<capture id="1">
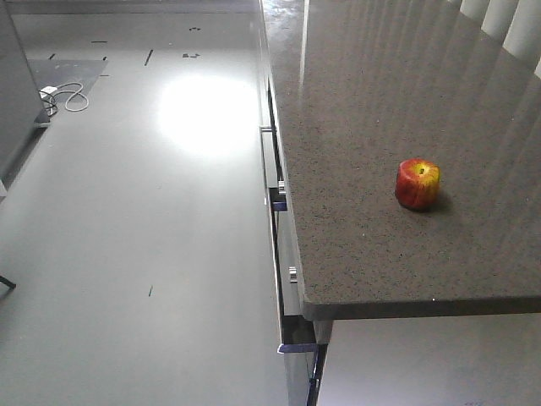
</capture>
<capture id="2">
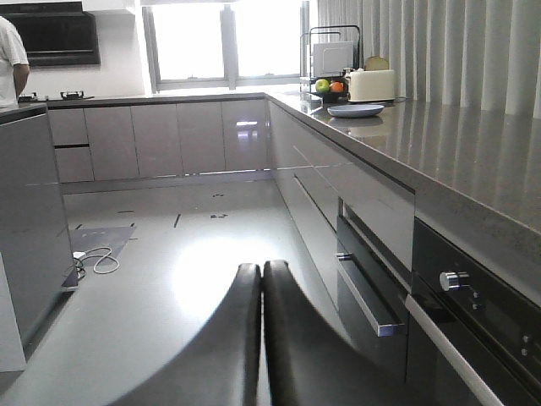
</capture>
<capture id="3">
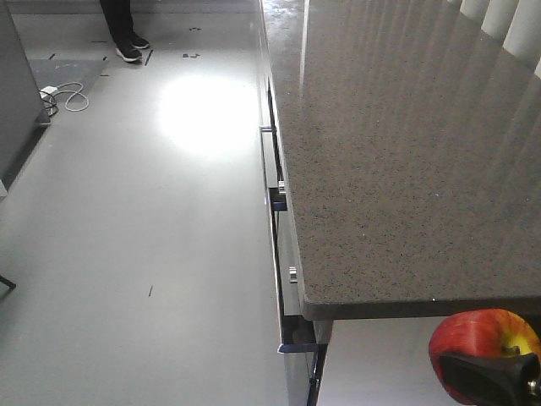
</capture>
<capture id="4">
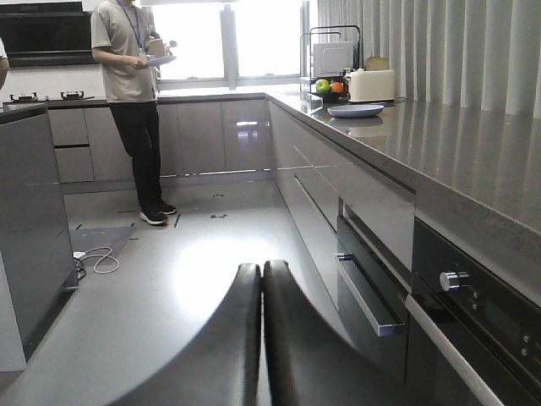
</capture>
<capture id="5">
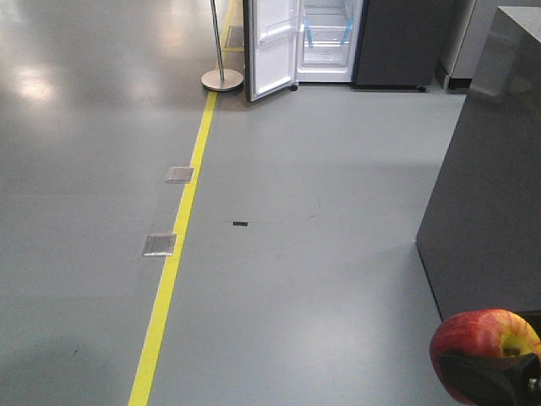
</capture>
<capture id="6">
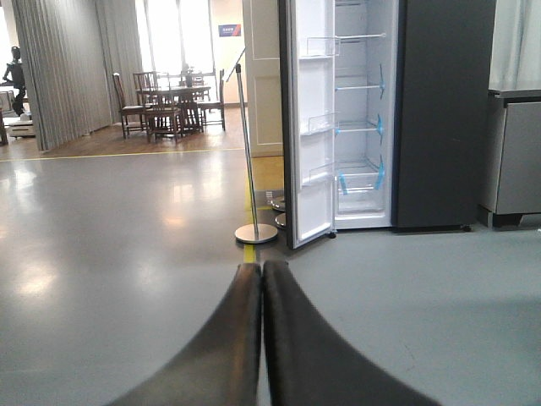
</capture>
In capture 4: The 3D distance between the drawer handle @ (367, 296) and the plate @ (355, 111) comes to 74 cm.
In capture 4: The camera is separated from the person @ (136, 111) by 292 cm.
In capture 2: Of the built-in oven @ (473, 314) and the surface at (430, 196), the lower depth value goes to the built-in oven @ (473, 314).
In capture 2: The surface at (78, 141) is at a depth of 380 cm.
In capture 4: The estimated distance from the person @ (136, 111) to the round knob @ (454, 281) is 262 cm.
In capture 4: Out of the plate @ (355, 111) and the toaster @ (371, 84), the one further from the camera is the toaster.
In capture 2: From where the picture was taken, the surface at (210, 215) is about 313 cm away.
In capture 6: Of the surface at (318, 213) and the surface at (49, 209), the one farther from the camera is the surface at (49, 209).
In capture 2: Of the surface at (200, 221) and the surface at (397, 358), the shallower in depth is the surface at (397, 358).
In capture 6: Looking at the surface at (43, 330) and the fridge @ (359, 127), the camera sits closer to the surface at (43, 330).
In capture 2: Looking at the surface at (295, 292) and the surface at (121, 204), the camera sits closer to the surface at (295, 292).
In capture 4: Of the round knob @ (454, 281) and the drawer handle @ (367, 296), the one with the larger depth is the drawer handle.
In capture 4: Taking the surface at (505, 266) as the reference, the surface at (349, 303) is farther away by 83 cm.
